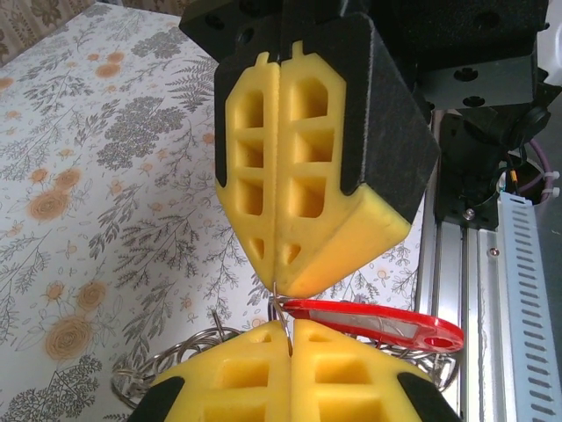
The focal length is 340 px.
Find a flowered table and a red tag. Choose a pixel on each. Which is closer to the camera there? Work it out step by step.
Flowered table: pixel (80, 176), depth: about 43.6 cm
Red tag: pixel (378, 321), depth: about 9.4 cm
Compare the depths: 9.4 < 43.6
Closer to the camera: red tag
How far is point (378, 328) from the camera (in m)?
0.10
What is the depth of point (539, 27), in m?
0.09
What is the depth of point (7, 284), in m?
0.35
